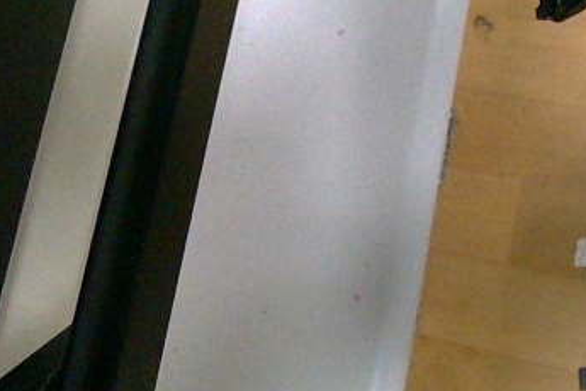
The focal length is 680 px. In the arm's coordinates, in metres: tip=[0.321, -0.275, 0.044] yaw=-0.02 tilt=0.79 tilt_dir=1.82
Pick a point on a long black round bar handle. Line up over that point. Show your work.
Long black round bar handle: at (118, 264)
Where the gripper would land: (479, 330)
Error right in the image ≈ -0.026 m
Error up in the image ≈ 0.004 m
Image right, in the arm's axes = (cos(yaw), sin(yaw)) = (cos(-0.02), sin(-0.02)) = (1.000, -0.020)
Image up, in the arm's axes = (-sin(yaw), cos(yaw)) = (0.020, 1.000)
Move = error right · image right + error up · image up = -0.026 · (1.000, -0.020) + 0.004 · (0.020, 1.000) = (-0.026, 0.005) m
Target = tip + move = (0.321, -0.275) + (-0.026, 0.005) = (0.295, -0.270) m
Length of the move = √((-0.026)² + 0.005²) = 0.026 m
Lined up to begin with (within 0.02 m)? 0.026 ≥ 0.02, so no
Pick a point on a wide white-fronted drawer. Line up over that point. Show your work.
Wide white-fronted drawer: at (304, 196)
Where the gripper would land: (479, 330)
Error right in the image ≈ -0.049 m
Error up in the image ≈ 0.045 m
Image right, in the arm's axes = (cos(yaw), sin(yaw)) = (cos(-0.02), sin(-0.02)) = (1.000, -0.020)
Image up, in the arm's axes = (-sin(yaw), cos(yaw)) = (0.020, 1.000)
Move = error right · image right + error up · image up = -0.049 · (1.000, -0.020) + 0.045 · (0.020, 1.000) = (-0.048, 0.046) m
Target = tip + move = (0.321, -0.275) + (-0.048, 0.046) = (0.273, -0.229) m
Length of the move = √((-0.048)² + 0.046²) = 0.066 m
Lined up to begin with (within 0.02 m)? 0.066 ≥ 0.02, so no
